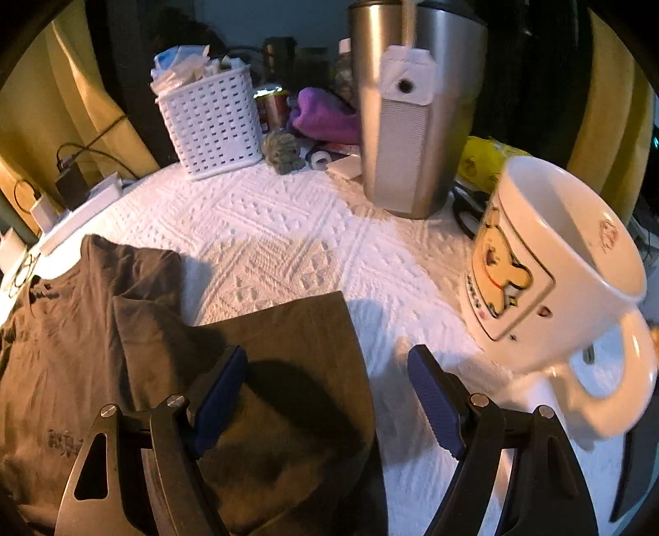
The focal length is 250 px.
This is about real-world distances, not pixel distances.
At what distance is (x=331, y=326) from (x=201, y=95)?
9.75 inches

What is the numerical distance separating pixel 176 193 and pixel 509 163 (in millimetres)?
306

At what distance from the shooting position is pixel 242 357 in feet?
0.340

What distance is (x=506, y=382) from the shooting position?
10.2 centimetres

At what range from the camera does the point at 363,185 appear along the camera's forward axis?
0.197 metres

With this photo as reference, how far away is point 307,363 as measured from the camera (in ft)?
0.383

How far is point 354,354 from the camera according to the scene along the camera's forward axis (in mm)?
116

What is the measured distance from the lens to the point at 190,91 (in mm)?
169

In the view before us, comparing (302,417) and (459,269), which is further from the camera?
(459,269)

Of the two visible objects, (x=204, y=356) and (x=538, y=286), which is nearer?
(x=538, y=286)

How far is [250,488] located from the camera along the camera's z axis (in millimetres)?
80

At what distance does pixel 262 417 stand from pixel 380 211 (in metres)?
0.161

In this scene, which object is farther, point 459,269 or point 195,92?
point 195,92

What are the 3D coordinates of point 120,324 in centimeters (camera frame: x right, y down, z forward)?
(-12.3, 2.5, 11.3)

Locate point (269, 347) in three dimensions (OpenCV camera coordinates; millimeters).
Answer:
(-29, 33, 123)

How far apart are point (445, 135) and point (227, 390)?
0.552 feet

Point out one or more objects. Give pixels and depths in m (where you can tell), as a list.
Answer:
- steel tumbler [412, 111]: 0.103 m
- white bear mug [552, 271]
- white basket [210, 123]: 0.205 m

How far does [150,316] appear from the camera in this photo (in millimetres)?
115
